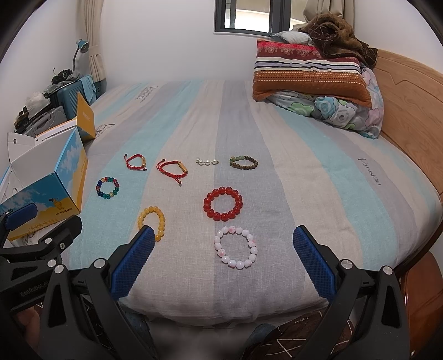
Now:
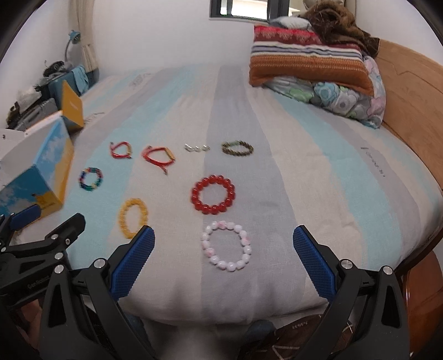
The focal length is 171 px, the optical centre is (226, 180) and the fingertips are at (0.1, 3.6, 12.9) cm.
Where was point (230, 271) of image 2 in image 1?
[239, 269]
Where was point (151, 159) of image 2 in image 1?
[166, 171]
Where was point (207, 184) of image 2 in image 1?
[217, 195]
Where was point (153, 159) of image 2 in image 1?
[167, 172]
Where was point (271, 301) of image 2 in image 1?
[274, 297]
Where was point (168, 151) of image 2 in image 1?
[181, 164]
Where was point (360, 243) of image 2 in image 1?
[356, 246]
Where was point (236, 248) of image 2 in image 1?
[244, 249]
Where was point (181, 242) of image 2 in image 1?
[196, 245]
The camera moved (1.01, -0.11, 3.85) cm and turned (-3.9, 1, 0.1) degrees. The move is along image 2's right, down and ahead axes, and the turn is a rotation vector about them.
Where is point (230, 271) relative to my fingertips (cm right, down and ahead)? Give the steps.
Same point in image 1: (239, 269)
Lens distortion: large, but it has little effect on this depth
With the camera's turn undone = (239, 269) rotated by (3.9, -1, -0.1) degrees = (236, 255)
Disparity in y = 255 − 271 = -16 px
Pixels from centre = 255 − 180 = 75 px
Depth = (focal length × move down − pixels from centre × move ahead) ÷ disparity = (171 × (-0.11) − 75 × 3.85) ÷ (-16) = (-18.81 − 288.75) ÷ (-16) = -307.56 ÷ (-16) = 19.2 cm
Right of the camera ≈ 0.5 cm
Down from the camera ≈ 11.4 cm
From the fingertips = (right, down, depth) − fingertips = (0.5, 11.4, 19.2) − (0.1, 3.6, 12.9) = (0.4, 7.8, 6.3) cm
If I closed now, would that point be between the fingertips? no
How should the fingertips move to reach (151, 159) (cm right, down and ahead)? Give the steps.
Same point in image 1: (166, 171)
Lens distortion: too large to triangulate
Depth by eye ≈ 33.1 cm
Right of the camera ≈ -15.6 cm
Down from the camera ≈ -4.4 cm
From the fingertips = (right, down, depth) − fingertips = (-15.6, -4.4, 33.1) − (0.1, 3.6, 12.9) = (-15.7, -8.0, 20.2) cm
If I closed now, would that point be between the fingertips? no
